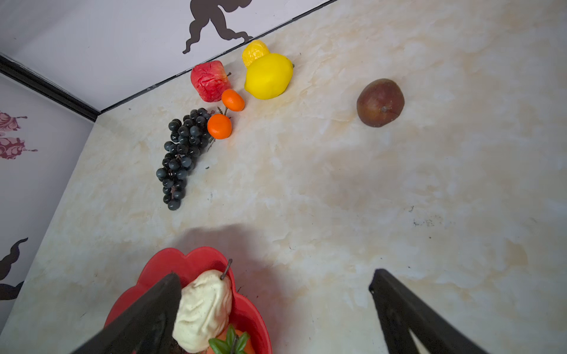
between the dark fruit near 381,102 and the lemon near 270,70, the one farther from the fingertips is the lemon.
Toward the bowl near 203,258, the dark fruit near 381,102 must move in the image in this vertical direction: down.
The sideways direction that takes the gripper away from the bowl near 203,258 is right.
